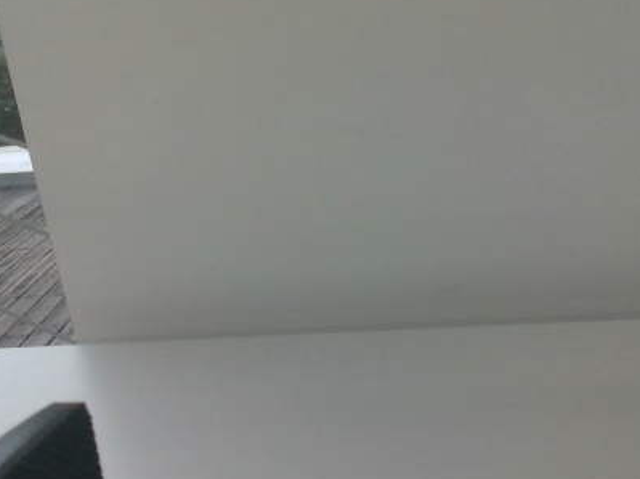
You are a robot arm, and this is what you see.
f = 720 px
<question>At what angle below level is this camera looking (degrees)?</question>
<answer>Approximately 20°.</answer>
